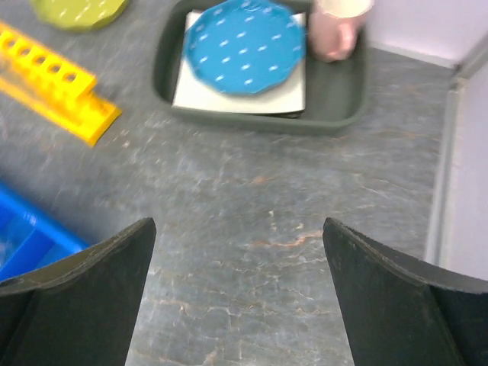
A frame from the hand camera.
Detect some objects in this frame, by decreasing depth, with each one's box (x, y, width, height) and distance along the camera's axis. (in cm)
dark green tray: [152, 0, 219, 134], 52.2 cm
blue polka dot plate: [184, 0, 122, 95], 50.3 cm
yellow plastic rack: [0, 21, 121, 125], 49.6 cm
white square plate: [173, 11, 132, 103], 49.1 cm
pink mug: [309, 0, 65, 62], 45.9 cm
blue plastic bin: [0, 183, 88, 98], 39.9 cm

